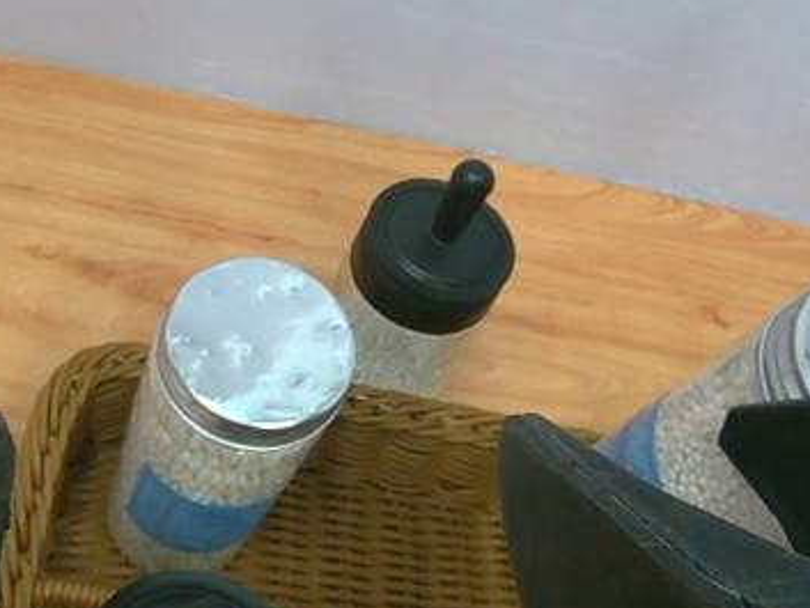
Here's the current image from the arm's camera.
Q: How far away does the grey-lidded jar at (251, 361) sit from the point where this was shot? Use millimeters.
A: That's 279 millimeters.
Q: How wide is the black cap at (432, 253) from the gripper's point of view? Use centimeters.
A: I'd say 6.6 centimeters.
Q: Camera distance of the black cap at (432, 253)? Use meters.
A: It's 0.384 meters away.
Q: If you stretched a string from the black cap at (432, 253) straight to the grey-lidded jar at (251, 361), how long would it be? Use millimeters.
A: Looks like 130 millimeters.
